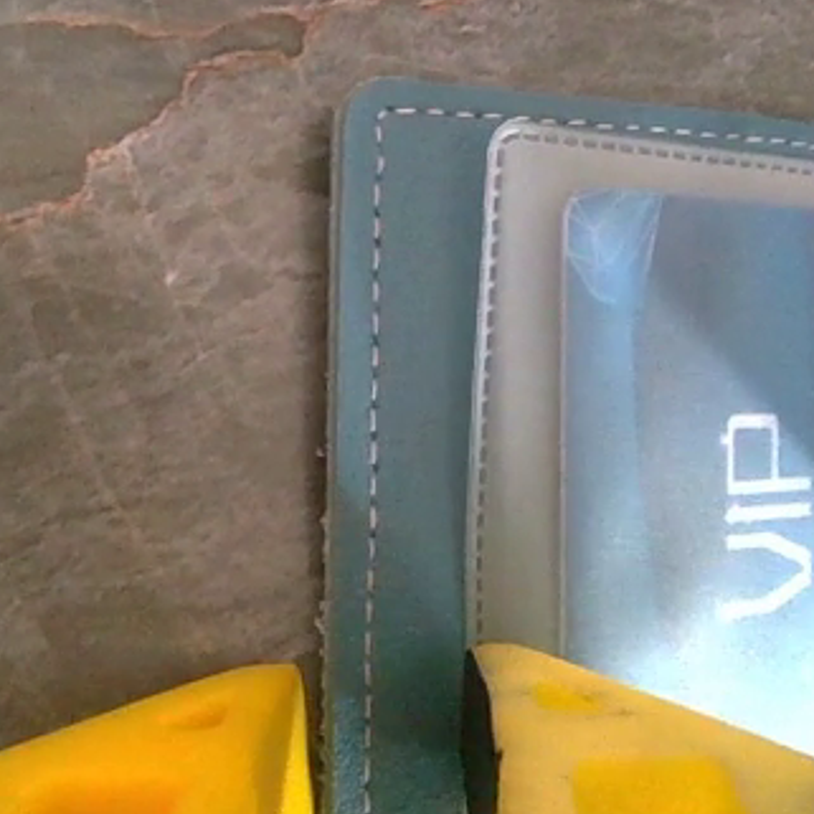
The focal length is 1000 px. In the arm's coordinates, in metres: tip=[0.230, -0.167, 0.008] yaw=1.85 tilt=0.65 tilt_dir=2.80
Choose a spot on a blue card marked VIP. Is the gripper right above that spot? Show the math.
Blue card marked VIP: at (764, 353)
Where the gripper would land: (390, 697)
Offset right in the picture ≈ 0.043 m
Offset up in the picture ≈ 0.033 m
Picture right, in the arm's axes = (cos(yaw), sin(yaw)) = (cos(1.85), sin(1.85)) = (-0.276, 0.961)
Picture up, in the arm's axes = (-sin(yaw), cos(yaw)) = (-0.961, -0.276)
Move = offset right × picture right + offset up × picture up = 0.043 × (-0.276, 0.961) + 0.033 × (-0.961, -0.276) = (-0.044, 0.032) m
Goal = tip + move = (0.230, -0.167) + (-0.044, 0.032) = (0.186, -0.135) m
Distance to move = √((-0.044)² + 0.032²) = 0.054 m
Lined up (within 0.02 m)? 0.054 ≥ 0.02, so no
